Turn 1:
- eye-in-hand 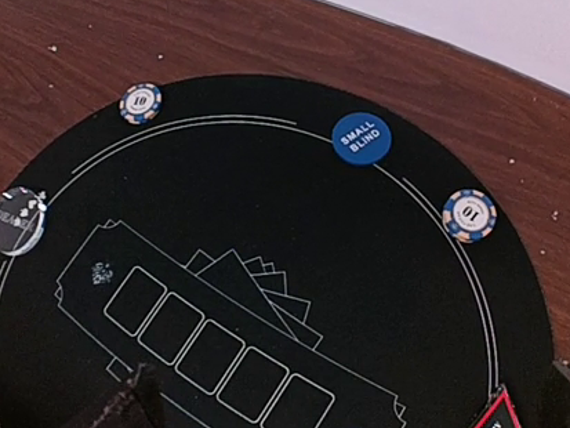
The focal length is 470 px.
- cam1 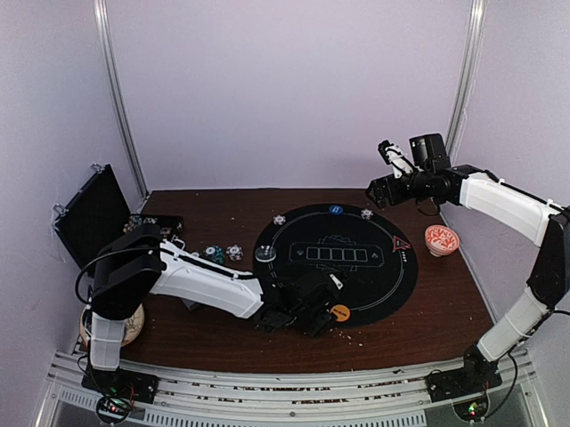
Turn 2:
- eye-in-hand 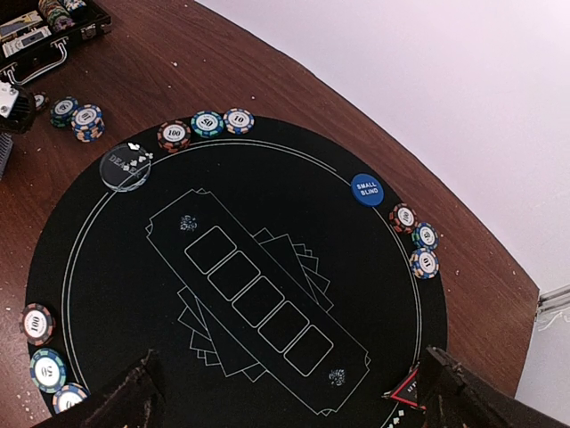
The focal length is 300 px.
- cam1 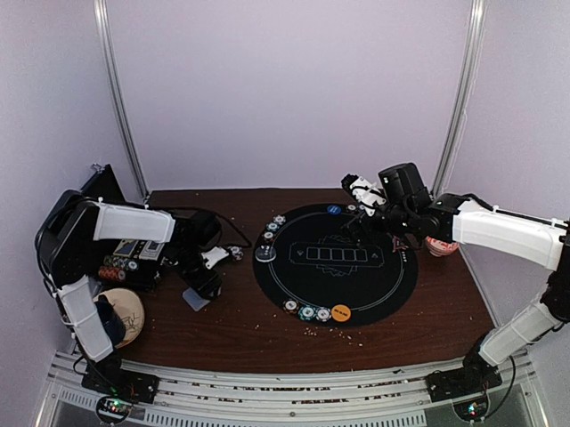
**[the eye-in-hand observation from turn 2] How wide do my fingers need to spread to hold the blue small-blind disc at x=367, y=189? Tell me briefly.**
It measures about 5.1 cm.

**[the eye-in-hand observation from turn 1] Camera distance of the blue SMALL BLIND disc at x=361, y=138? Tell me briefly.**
Close to 38.2 cm.

